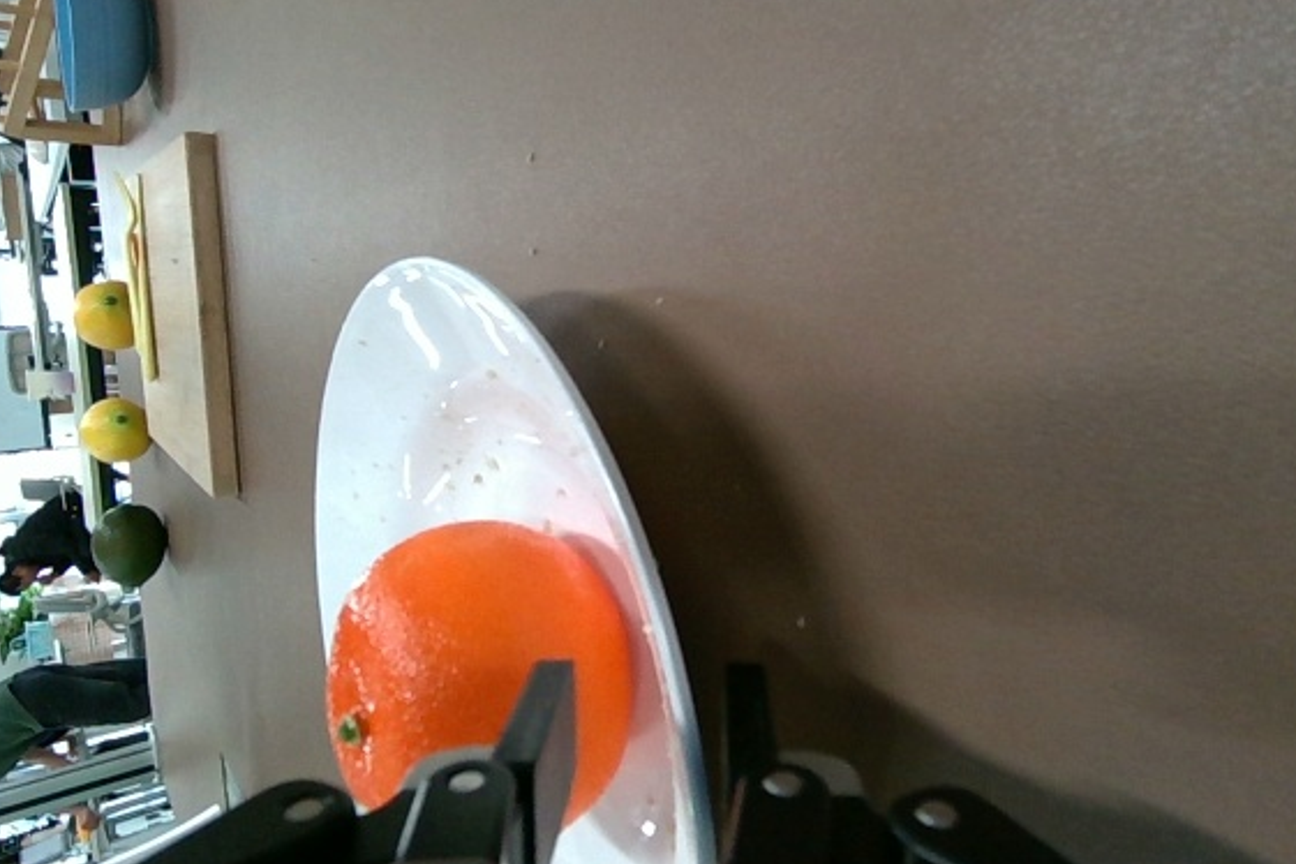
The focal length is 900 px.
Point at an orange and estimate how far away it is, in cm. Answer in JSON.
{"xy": [453, 615], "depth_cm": 17.3}
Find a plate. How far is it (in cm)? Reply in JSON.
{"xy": [458, 419], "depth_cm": 25.6}
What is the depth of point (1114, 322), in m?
0.121
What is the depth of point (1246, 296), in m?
0.108
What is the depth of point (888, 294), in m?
0.152
